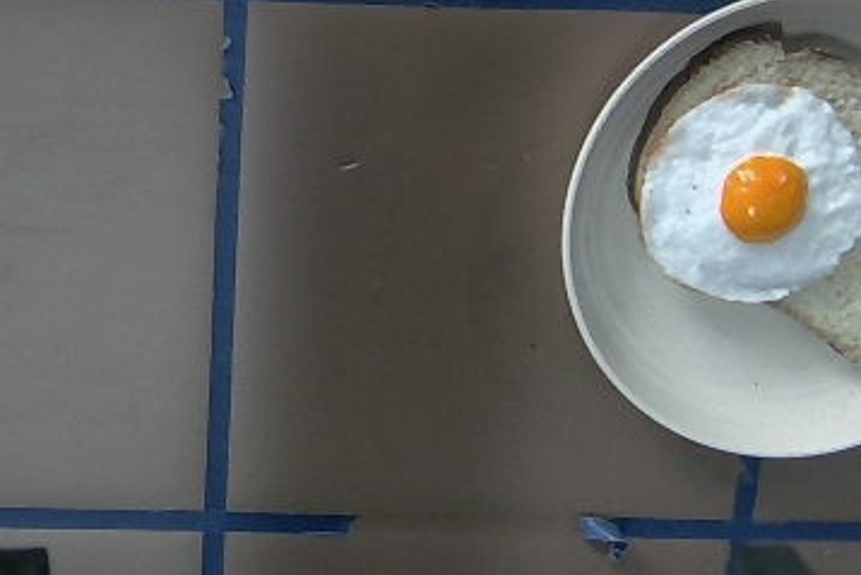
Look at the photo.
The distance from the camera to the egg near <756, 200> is 447 millimeters.
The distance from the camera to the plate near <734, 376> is 493 millimeters.
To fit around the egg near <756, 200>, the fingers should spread 94 millimeters.
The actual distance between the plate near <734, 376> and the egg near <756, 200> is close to 92 millimeters.
